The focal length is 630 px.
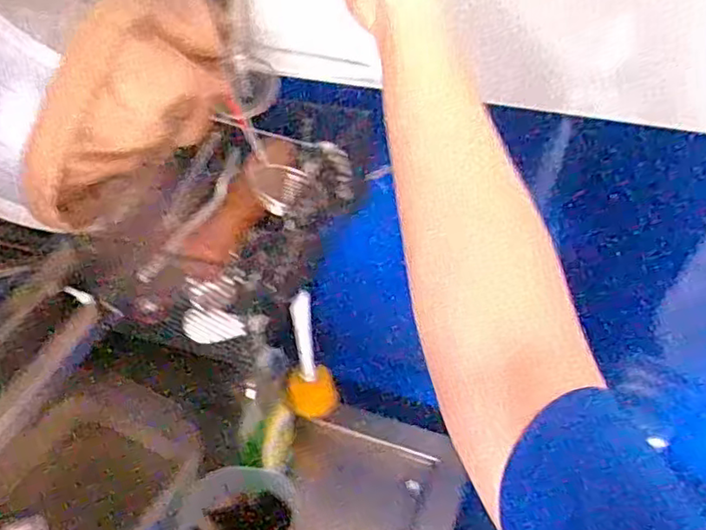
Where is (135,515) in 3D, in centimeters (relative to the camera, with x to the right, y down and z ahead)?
(-27.5, 31.7, 73.0)

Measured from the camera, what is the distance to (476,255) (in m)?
0.360

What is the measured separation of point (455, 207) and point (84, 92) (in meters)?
0.213

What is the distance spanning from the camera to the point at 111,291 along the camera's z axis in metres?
0.558

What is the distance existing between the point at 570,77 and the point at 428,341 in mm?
390

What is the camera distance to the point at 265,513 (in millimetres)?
791

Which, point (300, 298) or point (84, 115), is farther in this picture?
point (300, 298)

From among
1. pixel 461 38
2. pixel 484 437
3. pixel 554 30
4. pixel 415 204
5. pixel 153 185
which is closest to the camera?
pixel 484 437

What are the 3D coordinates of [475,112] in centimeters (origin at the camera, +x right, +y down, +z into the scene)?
(6.7, -8.4, 39.1)

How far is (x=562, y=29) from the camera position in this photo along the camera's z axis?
632mm

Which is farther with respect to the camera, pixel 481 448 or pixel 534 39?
pixel 534 39

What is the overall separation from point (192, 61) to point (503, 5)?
0.371 metres

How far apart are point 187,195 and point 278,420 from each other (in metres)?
0.368

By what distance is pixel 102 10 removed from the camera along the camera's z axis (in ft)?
1.077

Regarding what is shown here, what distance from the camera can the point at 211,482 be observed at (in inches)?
30.83

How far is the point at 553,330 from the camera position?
1.083 ft

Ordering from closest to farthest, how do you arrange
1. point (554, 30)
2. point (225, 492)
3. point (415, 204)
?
point (415, 204) < point (554, 30) < point (225, 492)

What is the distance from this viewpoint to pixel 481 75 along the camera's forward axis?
0.722 metres

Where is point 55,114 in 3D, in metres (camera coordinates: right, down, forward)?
(-0.164, -0.081, 0.340)

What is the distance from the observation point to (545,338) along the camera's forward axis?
32.5 centimetres

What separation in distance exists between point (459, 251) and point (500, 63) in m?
0.398

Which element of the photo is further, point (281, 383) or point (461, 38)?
point (281, 383)

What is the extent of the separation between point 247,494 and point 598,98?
596mm
